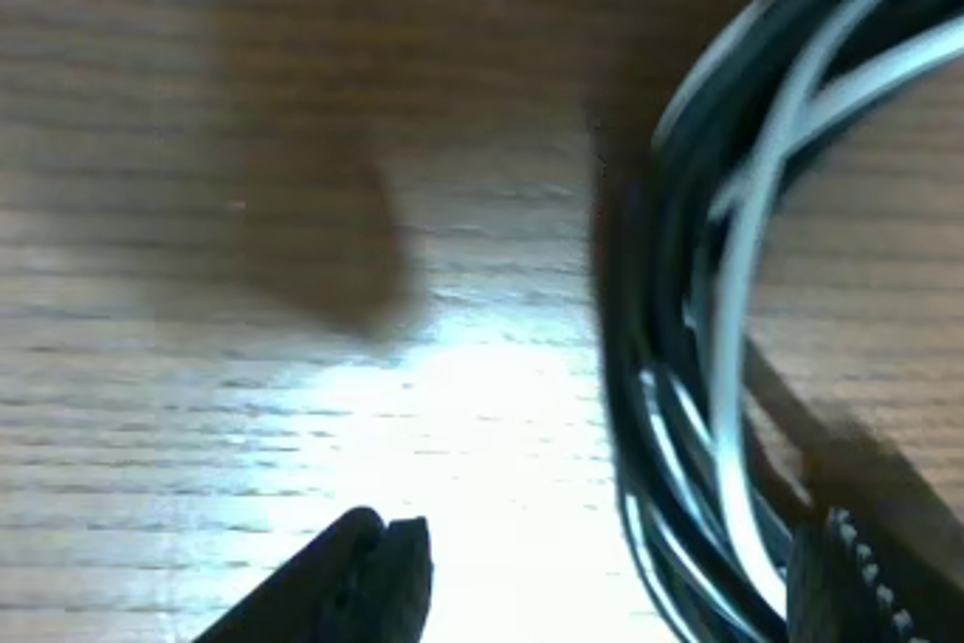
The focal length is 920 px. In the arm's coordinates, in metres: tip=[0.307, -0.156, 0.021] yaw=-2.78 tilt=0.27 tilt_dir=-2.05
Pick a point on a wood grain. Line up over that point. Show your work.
Wood grain: pixel (215, 15)
Going straight down, the gripper lands at: (560, 423)
Error right in the picture ≈ -0.038 m
Error up in the picture ≈ 0.054 m
Picture right, in the arm's axes = (cos(yaw), sin(yaw)) = (cos(-2.78), sin(-2.78)) = (-0.935, -0.354)
Picture up, in the arm's axes = (-sin(yaw), cos(yaw)) = (0.354, -0.935)
Move = error right × picture right + error up × picture up = -0.038 × (-0.935, -0.354) + 0.054 × (0.354, -0.935) = (0.055, -0.037) m
Target = tip + move = (0.307, -0.156) + (0.055, -0.037) = (0.362, -0.193) m
Length of the move = √(0.055² + (-0.037)²) = 0.066 m
Lined up before the move (within 0.02 m)? 0.066 ≥ 0.02, so no
